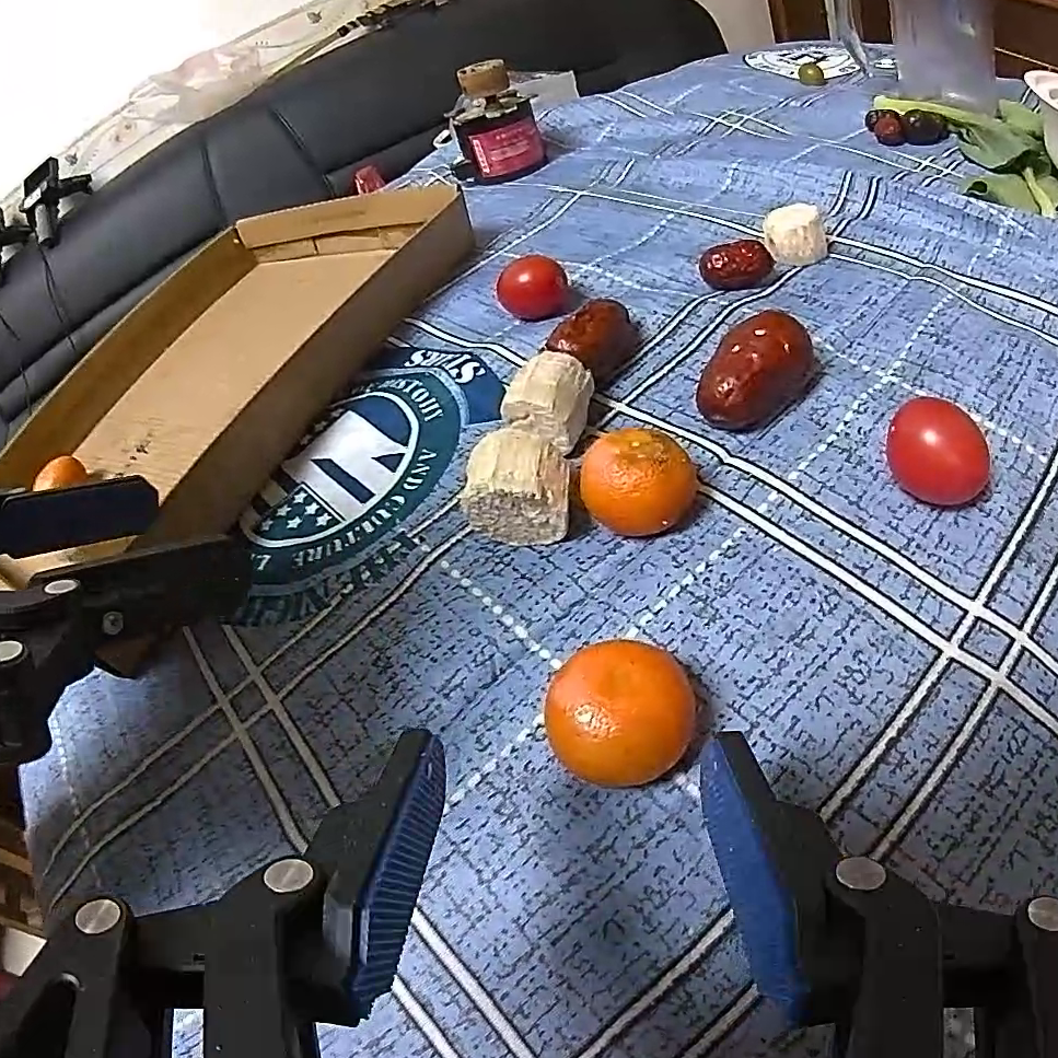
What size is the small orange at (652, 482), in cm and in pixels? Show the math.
Physical size ≈ 3.3 cm
Edges: (580, 482), (697, 482)
Apparent size = 697 - 580 = 117 px
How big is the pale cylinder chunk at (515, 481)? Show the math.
Physical size ≈ 3.6 cm
Edges: (512, 544), (519, 425)
Apparent size = sqrt((519 - 512)^2 + (544 - 425)^2) = 119 px
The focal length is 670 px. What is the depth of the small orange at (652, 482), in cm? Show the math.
Depth = focal length * physical size / apparent size = 670 * 3.3 / 117 = 18.9 cm
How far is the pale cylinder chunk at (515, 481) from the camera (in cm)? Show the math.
Depth = focal length * physical size / apparent size = 670 * 3.6 / 119 = 20.3 cm
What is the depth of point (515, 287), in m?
0.274
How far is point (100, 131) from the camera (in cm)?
91.4
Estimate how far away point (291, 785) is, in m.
0.172
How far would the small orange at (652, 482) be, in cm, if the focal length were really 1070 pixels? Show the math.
Depth = focal length * physical size / apparent size = 1070 * 3.3 / 117 = 30.2 cm
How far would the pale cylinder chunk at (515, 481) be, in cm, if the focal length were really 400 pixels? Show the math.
Depth = focal length * physical size / apparent size = 400 * 3.6 / 119 = 12.1 cm
